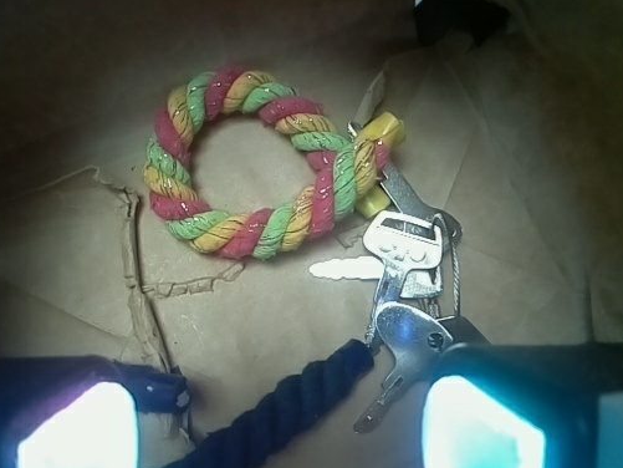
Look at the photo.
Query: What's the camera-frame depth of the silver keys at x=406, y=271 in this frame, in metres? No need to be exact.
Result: ~0.16 m
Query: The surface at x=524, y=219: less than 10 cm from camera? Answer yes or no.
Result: no
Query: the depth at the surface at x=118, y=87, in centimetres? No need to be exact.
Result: ~16 cm
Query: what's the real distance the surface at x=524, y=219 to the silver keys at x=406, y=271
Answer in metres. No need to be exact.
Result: ~0.06 m
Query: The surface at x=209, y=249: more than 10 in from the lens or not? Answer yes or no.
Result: no
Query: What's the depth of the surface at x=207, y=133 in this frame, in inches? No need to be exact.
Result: ~7 in
